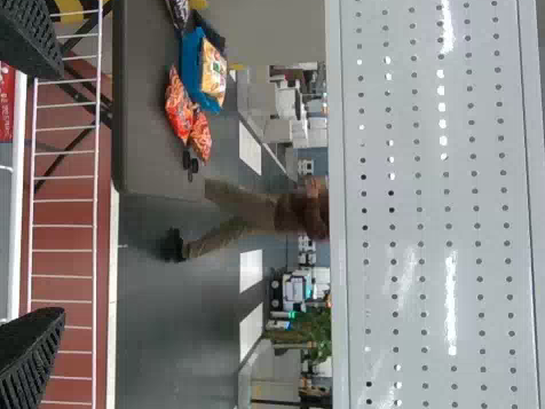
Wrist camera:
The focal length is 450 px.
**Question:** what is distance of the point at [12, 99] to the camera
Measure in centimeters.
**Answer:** 48.9cm.

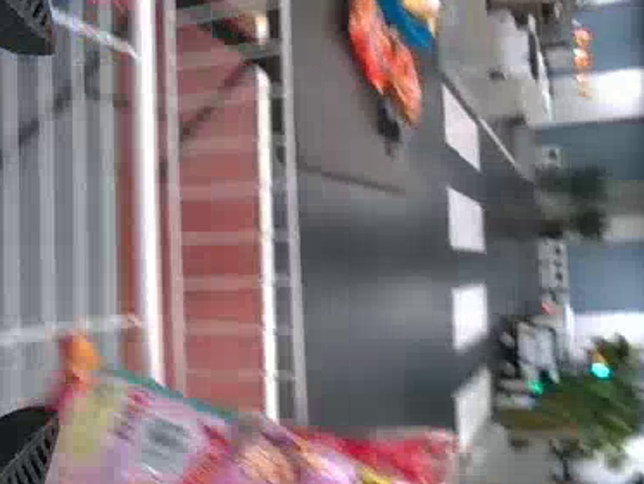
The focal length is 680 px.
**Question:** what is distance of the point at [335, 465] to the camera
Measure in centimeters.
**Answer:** 32.3cm.

